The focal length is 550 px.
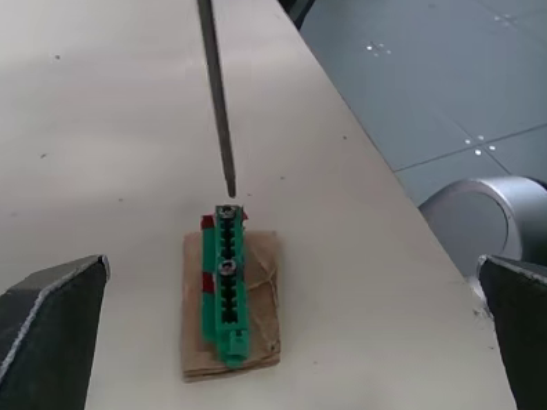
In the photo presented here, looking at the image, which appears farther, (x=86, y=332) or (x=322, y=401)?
(x=322, y=401)

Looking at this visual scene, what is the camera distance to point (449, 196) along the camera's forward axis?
0.356 m

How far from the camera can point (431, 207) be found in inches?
14.35

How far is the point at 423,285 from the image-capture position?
0.543 ft

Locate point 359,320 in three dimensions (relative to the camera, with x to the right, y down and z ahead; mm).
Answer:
(24, 33, 157)

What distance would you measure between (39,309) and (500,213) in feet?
1.000

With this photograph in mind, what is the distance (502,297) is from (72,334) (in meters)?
0.069

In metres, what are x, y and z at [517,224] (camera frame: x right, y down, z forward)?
(0.140, 0.011, 0.319)

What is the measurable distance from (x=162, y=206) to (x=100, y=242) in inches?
0.96

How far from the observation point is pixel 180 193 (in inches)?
7.53

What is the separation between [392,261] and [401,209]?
2.3 centimetres

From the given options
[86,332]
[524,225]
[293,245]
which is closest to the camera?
[86,332]

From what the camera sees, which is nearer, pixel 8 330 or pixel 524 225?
pixel 8 330

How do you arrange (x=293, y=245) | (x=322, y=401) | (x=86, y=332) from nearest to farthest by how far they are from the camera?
(x=86, y=332)
(x=322, y=401)
(x=293, y=245)

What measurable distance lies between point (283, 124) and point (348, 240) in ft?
0.208

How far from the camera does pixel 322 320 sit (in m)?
0.157

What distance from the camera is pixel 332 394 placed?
14.1 centimetres

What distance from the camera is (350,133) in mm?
216

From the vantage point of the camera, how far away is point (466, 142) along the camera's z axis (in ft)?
3.924

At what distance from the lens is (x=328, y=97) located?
23.3 centimetres

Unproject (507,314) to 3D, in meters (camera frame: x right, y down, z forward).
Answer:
(0.039, 0.018, 0.091)
